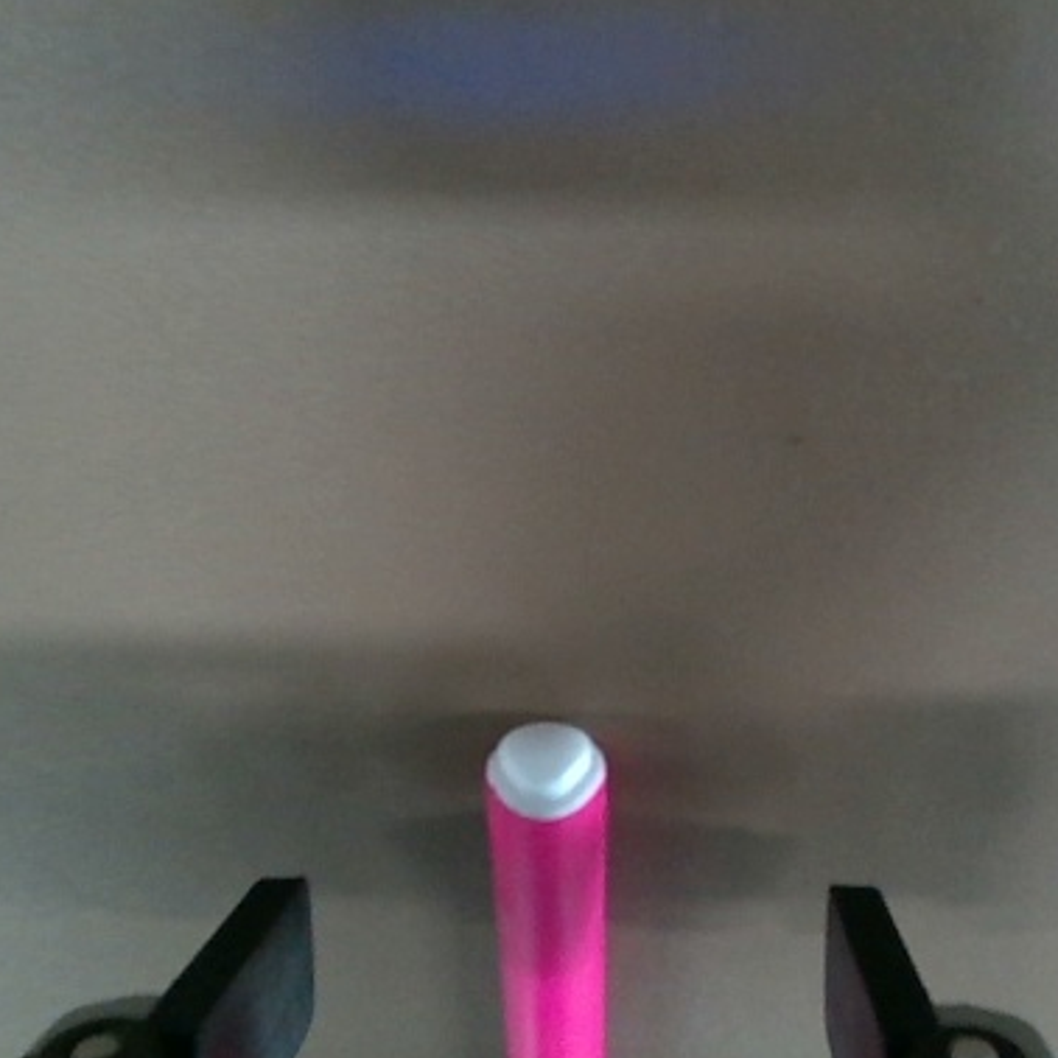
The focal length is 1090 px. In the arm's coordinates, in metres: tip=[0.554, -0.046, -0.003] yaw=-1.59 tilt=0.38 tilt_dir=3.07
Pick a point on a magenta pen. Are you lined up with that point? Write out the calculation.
Magenta pen: at (549, 978)
Going straight down, the gripper lands at: (576, 924)
Offset right in the picture ≈ -0.003 m
Offset up in the picture ≈ 0.000 m
Picture right, in the arm's axes = (cos(yaw), sin(yaw)) = (cos(-1.59), sin(-1.59)) = (-0.019, -1.000)
Picture up, in the arm's axes = (-sin(yaw), cos(yaw)) = (1.000, -0.019)
Move = offset right × picture right + offset up × picture up = -0.003 × (-0.019, -1.000) + 0.000 × (1.000, -0.019) = (0.000, 0.003) m
Goal = tip + move = (0.554, -0.046) + (0.000, 0.003) = (0.554, -0.043) m
Distance to move = √(0.000² + 0.003²) = 0.003 m
Lined up (within 0.02 m)? 0.003 < 0.02, so yes
